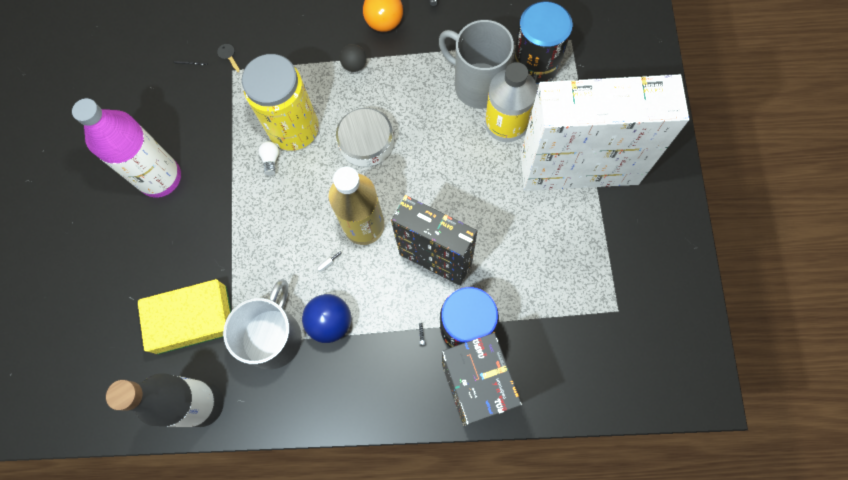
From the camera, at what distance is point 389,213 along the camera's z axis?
95.0 cm

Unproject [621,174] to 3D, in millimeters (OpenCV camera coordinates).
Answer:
(280, -93, 908)

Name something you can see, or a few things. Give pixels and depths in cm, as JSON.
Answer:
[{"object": "box", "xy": [434, 240], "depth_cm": 76.8}, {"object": "sponge", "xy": [184, 317], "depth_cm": 87.3}]

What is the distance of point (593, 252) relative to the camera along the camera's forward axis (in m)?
0.923

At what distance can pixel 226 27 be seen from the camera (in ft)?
3.455

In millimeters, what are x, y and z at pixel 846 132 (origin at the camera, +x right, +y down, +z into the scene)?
(1062, -270, 1611)

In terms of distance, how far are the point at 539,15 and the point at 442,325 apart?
46.2 cm

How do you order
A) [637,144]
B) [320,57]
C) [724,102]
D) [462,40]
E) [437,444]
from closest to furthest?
[637,144], [462,40], [320,57], [437,444], [724,102]

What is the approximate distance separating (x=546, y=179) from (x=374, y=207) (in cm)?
25.6

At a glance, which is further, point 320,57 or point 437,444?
point 437,444

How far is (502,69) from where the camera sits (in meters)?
0.903

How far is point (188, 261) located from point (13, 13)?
552mm

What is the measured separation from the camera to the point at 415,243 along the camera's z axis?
2.690 ft

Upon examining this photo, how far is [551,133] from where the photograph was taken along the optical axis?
77.1 cm

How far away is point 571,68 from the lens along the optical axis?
1010 mm

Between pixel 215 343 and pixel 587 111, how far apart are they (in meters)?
0.589

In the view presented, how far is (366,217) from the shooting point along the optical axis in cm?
83.3

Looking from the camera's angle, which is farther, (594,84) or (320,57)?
(320,57)
